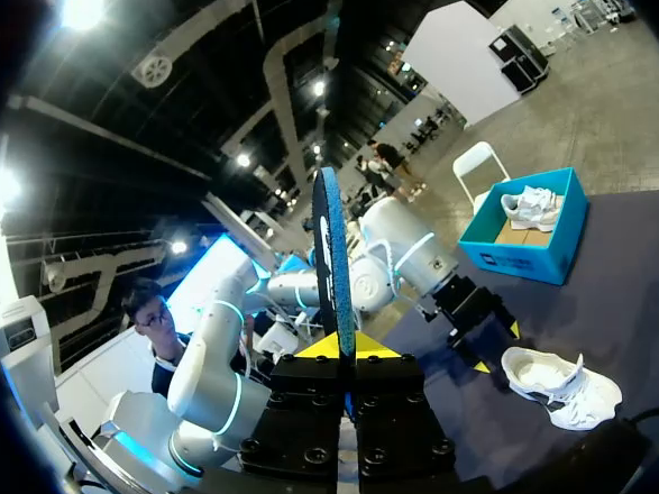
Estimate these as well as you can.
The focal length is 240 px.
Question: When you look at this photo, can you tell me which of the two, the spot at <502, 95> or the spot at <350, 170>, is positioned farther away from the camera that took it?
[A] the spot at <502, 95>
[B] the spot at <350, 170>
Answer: [B] the spot at <350, 170>

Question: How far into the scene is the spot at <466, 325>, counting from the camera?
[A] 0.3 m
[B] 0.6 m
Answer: [A] 0.3 m

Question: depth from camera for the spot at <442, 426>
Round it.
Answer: 0.4 m

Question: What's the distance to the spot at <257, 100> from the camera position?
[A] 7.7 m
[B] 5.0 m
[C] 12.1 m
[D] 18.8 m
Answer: [B] 5.0 m

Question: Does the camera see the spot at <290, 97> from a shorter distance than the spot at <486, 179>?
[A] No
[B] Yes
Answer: [A] No

